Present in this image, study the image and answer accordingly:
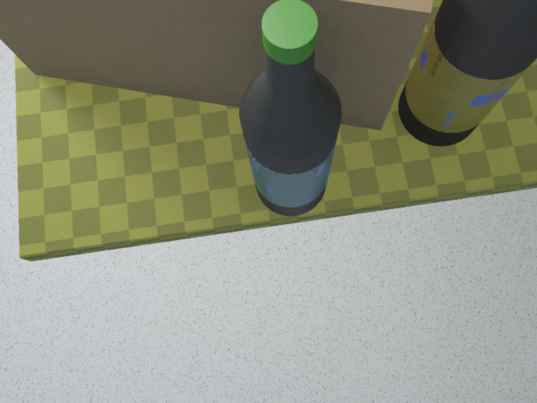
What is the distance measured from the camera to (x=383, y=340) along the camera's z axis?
143.4cm

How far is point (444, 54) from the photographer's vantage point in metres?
0.436

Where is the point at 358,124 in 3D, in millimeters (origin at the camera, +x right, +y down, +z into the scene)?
(98, -83, 586)

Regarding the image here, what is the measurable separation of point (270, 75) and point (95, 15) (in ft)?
0.735

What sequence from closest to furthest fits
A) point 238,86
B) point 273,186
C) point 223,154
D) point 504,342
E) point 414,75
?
point 273,186, point 414,75, point 238,86, point 223,154, point 504,342

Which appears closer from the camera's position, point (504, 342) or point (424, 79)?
point (424, 79)

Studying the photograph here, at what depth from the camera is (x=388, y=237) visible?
1.501 metres

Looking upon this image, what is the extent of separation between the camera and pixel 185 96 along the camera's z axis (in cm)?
60.0

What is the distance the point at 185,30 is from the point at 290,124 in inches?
6.41

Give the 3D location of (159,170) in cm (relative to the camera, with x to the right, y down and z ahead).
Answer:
(-11.9, -3.4, 58.9)

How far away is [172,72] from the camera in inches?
21.58

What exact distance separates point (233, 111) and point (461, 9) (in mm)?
282

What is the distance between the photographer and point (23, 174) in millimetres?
594

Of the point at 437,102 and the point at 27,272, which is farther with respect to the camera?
the point at 27,272

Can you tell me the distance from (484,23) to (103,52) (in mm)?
352

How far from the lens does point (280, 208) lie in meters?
0.543

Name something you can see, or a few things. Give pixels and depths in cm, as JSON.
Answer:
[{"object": "bottle", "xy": [290, 113], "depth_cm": 35.4}]

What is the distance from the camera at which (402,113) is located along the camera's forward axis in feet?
1.902
